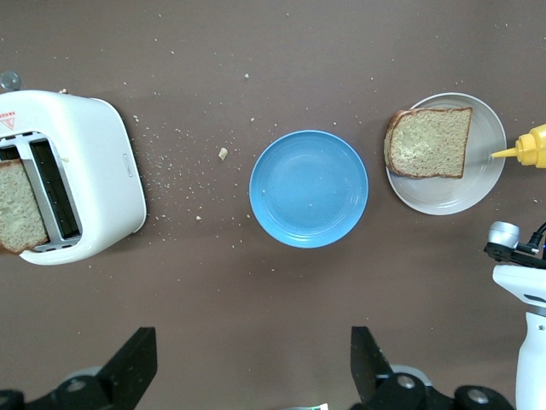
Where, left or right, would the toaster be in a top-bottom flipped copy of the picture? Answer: left
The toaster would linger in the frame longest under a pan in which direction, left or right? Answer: left
